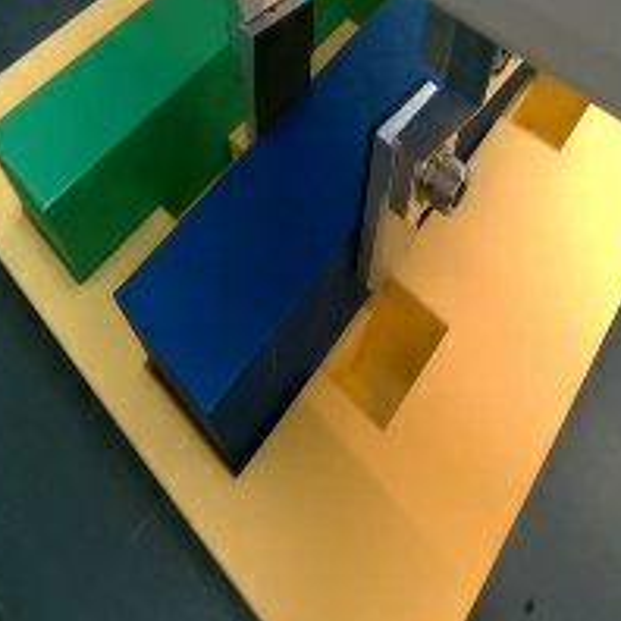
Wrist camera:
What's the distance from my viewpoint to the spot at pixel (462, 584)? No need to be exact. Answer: 12 cm
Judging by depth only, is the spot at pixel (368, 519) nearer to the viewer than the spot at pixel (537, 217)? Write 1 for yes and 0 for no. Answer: 1
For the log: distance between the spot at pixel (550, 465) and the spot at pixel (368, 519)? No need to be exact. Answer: 9 cm
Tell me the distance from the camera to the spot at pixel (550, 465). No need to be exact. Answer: 18 cm
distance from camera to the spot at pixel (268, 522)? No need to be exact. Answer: 12 cm
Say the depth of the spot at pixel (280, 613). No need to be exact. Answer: 12 cm
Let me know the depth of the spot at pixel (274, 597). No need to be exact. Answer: 12 cm
